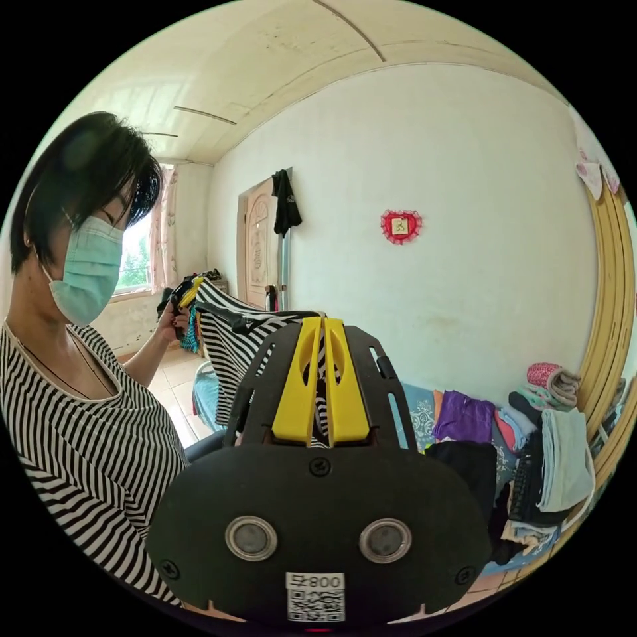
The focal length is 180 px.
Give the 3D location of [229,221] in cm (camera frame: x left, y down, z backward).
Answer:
(164.3, -183.3, -288.8)

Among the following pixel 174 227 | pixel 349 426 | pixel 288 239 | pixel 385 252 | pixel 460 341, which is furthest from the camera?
pixel 174 227

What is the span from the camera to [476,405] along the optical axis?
1.045 m

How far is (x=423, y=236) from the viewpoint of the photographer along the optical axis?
4.057ft

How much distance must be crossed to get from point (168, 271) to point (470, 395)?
16.619 feet

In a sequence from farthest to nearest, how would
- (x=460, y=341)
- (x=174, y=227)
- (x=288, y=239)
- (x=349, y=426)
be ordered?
(x=174, y=227) > (x=288, y=239) > (x=460, y=341) > (x=349, y=426)

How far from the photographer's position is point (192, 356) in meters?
3.369

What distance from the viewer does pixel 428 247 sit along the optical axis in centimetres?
123.6

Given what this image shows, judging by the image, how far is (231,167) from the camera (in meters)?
2.614

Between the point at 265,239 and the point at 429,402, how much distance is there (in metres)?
2.637

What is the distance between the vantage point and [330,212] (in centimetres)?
169.1

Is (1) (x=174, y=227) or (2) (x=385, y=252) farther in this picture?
(1) (x=174, y=227)

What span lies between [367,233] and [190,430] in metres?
3.017

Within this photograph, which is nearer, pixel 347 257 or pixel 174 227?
pixel 347 257

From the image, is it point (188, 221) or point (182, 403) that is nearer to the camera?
point (182, 403)

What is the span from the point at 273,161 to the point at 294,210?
3.379ft

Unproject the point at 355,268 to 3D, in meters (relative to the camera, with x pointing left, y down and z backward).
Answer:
(-0.342, -0.503, -1.678)

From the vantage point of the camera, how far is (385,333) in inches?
64.52

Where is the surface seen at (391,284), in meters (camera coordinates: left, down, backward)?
(-0.615, -0.324, -1.507)

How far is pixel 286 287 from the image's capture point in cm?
233.8

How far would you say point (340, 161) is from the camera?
4.739 feet

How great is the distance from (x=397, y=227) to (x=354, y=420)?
64.73 inches

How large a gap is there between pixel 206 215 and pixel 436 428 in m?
5.204
